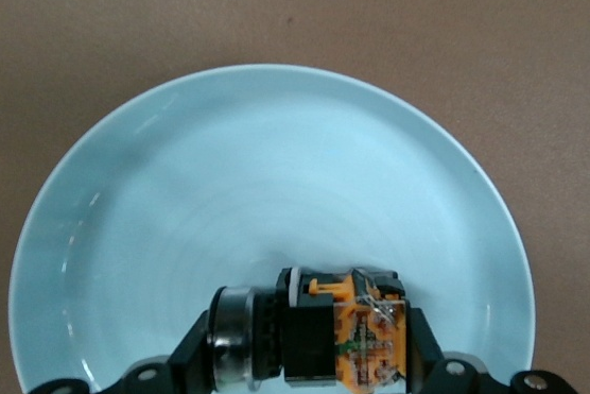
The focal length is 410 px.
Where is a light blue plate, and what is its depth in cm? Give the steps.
Location: (236, 174)
Opposite edges: (24, 230), (512, 220)
Span in pixels = √((512 - 24)² + (230 - 220)²) = 488 px
Real span ≈ 17.4 cm
Depth = focal length × real span / span in pixels = 410 × 17.4 / 488 = 14.6 cm
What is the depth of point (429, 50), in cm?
15.2
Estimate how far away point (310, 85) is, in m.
0.142
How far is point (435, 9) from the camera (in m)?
0.150
